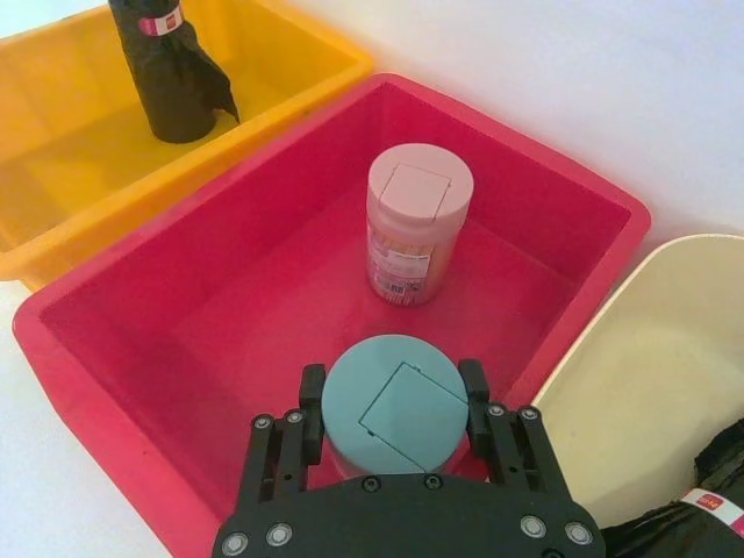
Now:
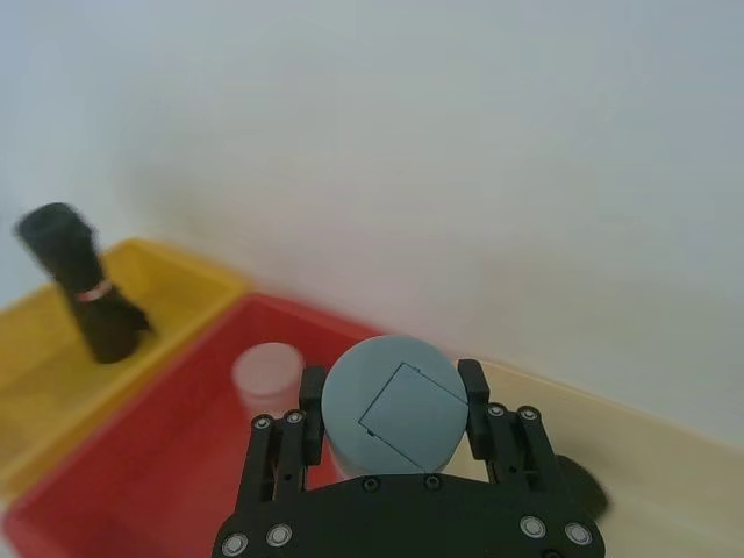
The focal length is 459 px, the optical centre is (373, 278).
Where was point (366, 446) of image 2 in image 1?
moved
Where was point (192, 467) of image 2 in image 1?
[275, 299]
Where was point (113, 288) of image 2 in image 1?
[184, 25]
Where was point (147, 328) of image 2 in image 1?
[229, 102]
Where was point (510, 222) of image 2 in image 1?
out of view
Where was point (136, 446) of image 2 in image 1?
[204, 255]
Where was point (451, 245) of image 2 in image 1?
out of view
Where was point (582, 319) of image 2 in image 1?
out of view
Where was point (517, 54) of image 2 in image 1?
out of view
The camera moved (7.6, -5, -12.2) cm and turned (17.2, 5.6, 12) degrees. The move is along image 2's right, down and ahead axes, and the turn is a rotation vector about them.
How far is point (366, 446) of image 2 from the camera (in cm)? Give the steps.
Match in image 1: it moved, so can't triangulate
Depth by eye ≈ 13.7 cm
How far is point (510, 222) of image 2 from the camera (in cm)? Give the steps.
Match in image 1: out of view, so can't triangulate
Depth by eye ≈ 28.2 cm
